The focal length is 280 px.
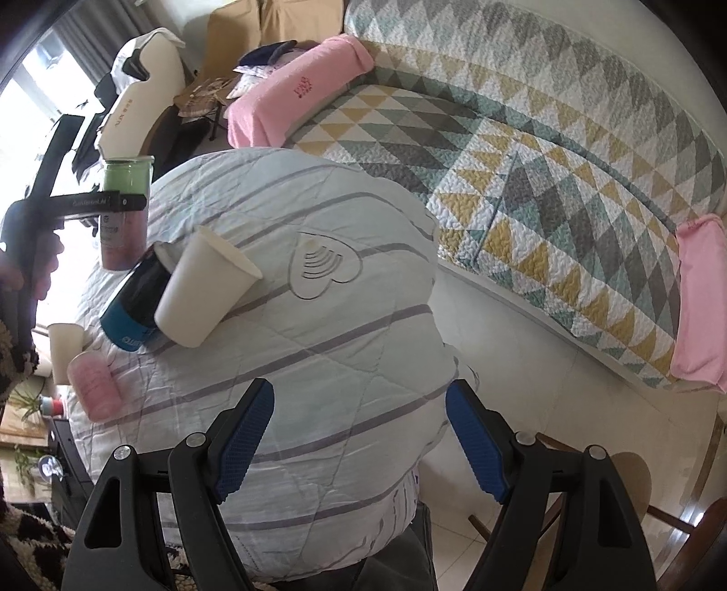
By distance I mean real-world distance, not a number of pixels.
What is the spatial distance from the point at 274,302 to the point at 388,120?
31.87 inches

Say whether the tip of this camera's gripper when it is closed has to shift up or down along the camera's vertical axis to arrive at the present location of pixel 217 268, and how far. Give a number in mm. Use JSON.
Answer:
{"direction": "up", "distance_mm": 68}

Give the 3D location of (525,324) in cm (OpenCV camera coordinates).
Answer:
(57.1, 4.5, 83.3)

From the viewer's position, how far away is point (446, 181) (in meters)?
0.645

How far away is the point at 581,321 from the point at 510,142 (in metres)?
0.570

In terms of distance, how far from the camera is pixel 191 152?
1.463 m

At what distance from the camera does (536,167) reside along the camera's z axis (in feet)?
2.008

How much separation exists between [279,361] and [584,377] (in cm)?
103.8

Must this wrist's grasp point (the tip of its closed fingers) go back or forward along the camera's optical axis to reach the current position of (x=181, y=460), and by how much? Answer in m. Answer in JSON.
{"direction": "back", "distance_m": 0.066}

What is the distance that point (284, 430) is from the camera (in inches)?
7.86

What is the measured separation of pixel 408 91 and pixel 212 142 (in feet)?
4.546

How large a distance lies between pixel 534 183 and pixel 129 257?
872 millimetres

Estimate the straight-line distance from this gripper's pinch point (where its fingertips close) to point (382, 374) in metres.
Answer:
0.076

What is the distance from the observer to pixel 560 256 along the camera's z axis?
531mm

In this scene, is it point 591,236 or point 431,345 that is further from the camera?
point 591,236

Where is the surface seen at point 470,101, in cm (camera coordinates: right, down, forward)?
(39.4, -73.5, 71.6)

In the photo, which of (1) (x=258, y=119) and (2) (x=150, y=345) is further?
(1) (x=258, y=119)

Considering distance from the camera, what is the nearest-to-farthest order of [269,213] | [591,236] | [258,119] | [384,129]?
[269,213] < [591,236] < [258,119] < [384,129]

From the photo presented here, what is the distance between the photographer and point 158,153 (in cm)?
119.6

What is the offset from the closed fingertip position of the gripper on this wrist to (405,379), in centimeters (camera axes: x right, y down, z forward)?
(3.4, 1.4, 7.3)

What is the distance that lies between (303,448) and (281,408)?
1.40 inches

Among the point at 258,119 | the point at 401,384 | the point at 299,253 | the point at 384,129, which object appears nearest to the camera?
the point at 401,384

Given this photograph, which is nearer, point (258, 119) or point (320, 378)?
point (320, 378)

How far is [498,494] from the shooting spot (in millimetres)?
62

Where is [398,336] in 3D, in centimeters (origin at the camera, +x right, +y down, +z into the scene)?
(3.0, 1.9, 21.0)

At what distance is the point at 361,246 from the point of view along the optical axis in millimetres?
234

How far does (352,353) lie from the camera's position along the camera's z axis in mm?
209
